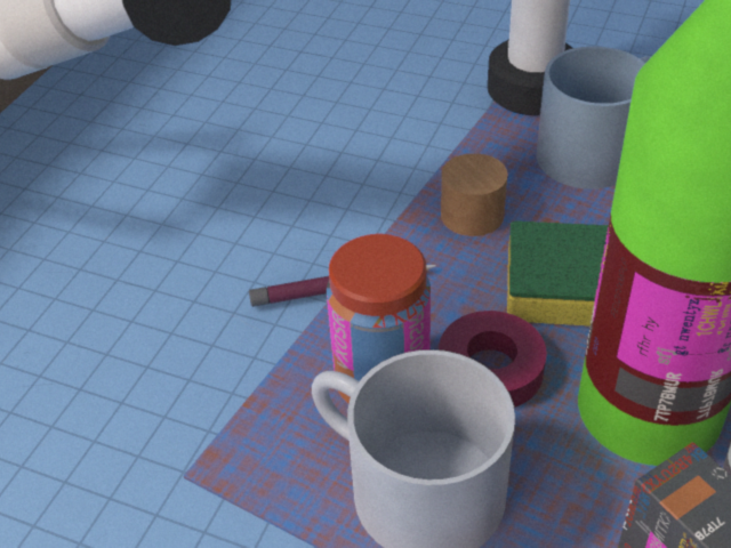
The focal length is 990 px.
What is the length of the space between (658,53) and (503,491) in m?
0.244

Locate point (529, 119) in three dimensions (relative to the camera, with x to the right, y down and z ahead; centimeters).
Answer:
(13.8, -13.0, 83.2)

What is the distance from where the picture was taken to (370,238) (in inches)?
22.81

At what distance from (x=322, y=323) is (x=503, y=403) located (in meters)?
0.179

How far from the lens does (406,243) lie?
57.5 centimetres

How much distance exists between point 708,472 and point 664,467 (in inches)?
0.81

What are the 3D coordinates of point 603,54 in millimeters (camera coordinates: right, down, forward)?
(184, -170, 766)

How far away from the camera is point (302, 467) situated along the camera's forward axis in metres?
0.594

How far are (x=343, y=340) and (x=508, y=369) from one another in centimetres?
11.2

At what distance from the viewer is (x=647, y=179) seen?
1.506 ft

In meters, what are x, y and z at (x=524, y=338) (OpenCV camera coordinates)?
(0.102, 0.041, 0.634)

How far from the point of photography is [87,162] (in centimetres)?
81.9

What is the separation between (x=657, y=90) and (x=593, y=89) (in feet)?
1.182

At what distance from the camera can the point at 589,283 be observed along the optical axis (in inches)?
25.61

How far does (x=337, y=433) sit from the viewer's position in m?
0.611

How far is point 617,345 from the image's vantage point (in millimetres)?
538

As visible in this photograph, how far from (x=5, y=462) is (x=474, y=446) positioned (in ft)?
0.946

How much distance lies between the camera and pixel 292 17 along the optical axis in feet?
3.180
